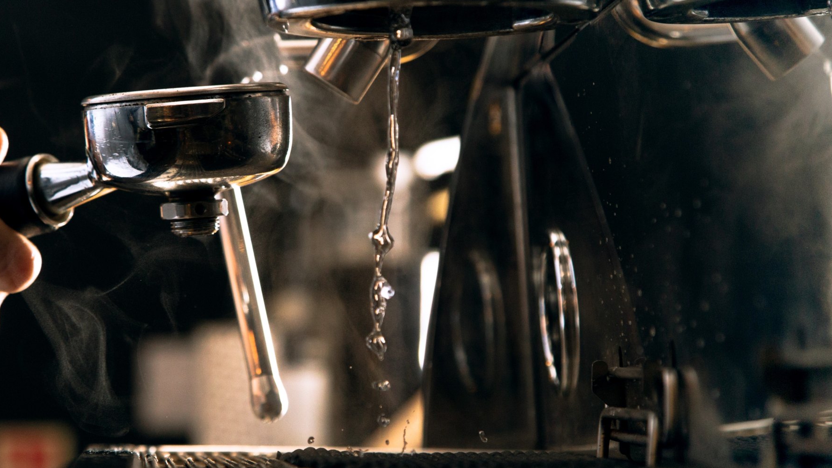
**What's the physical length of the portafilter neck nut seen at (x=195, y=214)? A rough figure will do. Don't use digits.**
two centimetres

